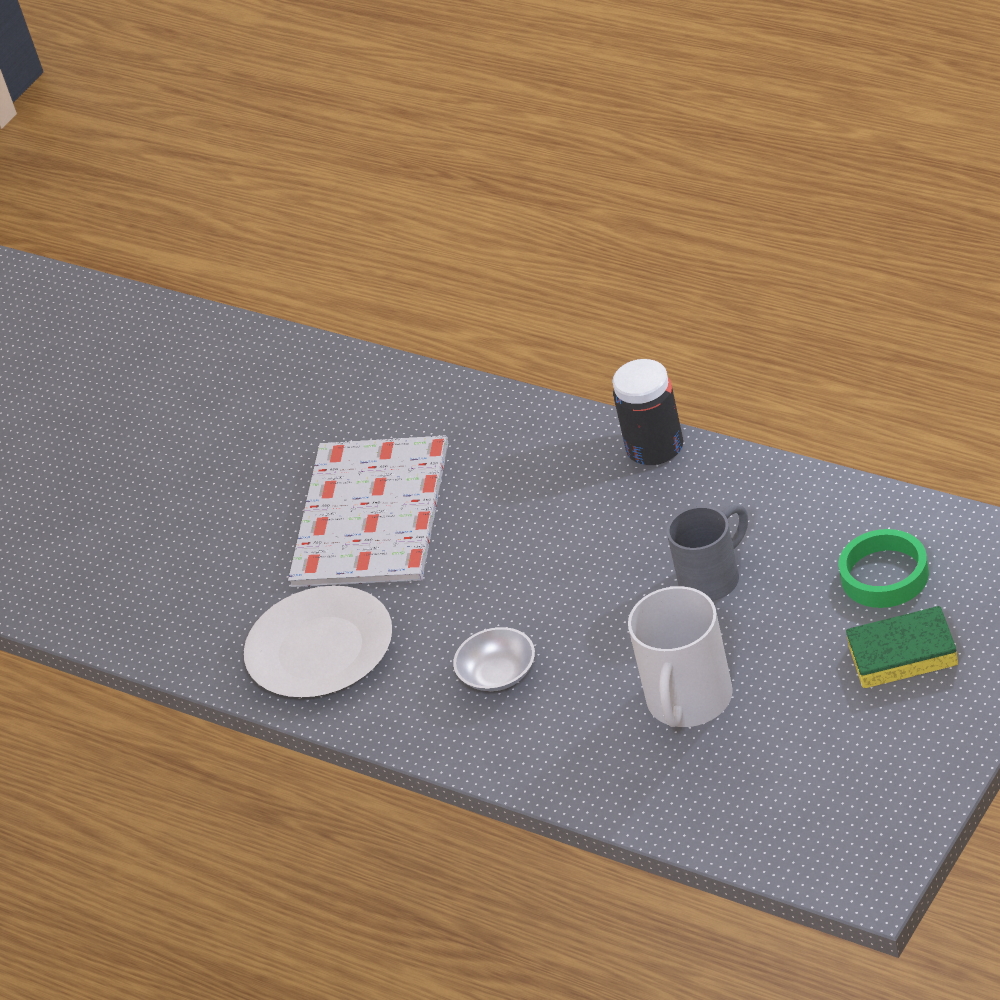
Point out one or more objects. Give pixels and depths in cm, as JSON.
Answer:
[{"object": "bowl", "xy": [494, 659], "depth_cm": 341.7}, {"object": "sponge", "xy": [902, 647], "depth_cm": 328.5}]

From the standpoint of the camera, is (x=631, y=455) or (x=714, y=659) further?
(x=631, y=455)

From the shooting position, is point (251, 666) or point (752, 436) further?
point (752, 436)

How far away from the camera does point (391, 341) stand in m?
4.990

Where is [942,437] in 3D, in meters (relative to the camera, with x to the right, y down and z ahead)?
(0.633, -0.089, 4.596)

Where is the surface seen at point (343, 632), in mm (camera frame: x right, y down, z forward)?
(-170, 144, 3490)

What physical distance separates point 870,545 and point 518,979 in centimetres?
91.2

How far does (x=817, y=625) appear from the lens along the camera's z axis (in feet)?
11.045

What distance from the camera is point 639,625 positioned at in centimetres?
329.0

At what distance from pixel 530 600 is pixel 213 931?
94.3 centimetres

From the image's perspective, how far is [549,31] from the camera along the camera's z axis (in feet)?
18.060

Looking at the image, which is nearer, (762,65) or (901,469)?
(901,469)

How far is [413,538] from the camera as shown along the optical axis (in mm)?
3566

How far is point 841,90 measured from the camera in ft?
17.148

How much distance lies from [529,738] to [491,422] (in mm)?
499

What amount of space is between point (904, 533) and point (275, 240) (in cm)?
204.4

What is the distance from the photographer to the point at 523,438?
144.34 inches

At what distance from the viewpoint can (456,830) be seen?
4.239 meters
